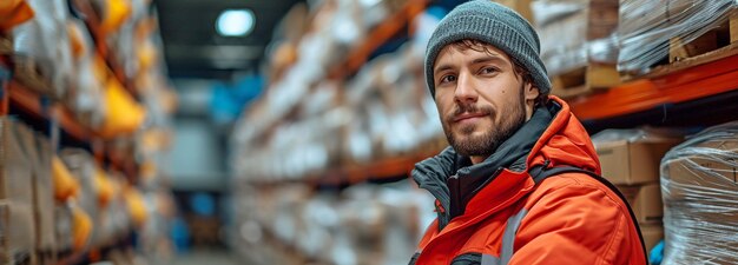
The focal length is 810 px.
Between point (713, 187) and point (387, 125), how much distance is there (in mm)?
3310

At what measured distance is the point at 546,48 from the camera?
10.1ft

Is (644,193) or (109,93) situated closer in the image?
(644,193)

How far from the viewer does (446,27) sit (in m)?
2.21

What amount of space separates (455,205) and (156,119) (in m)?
8.50

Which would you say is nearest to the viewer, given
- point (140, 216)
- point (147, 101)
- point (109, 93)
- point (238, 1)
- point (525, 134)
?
point (525, 134)

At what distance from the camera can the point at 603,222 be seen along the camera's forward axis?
175 centimetres

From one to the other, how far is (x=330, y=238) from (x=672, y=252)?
4.66m

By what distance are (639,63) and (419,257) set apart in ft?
3.02

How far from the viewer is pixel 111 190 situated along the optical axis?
5.35m

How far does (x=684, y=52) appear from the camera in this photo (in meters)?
2.26

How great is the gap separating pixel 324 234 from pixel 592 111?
440 centimetres

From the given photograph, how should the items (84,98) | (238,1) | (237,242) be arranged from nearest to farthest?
(84,98) < (238,1) < (237,242)

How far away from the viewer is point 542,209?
5.95 ft

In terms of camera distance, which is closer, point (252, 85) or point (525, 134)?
point (525, 134)

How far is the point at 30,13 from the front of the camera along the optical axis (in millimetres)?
2602

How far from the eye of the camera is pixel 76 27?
13.8 ft

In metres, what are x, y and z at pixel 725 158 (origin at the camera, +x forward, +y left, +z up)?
(2.10, -0.92, -0.07)

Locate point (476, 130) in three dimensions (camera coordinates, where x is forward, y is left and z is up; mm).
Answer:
(2176, -288, 6)

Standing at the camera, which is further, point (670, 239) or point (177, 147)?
point (177, 147)

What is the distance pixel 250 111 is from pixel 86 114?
29.5 feet

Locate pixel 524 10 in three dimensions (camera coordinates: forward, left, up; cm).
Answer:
(336, -64, 51)

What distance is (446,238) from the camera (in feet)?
6.70
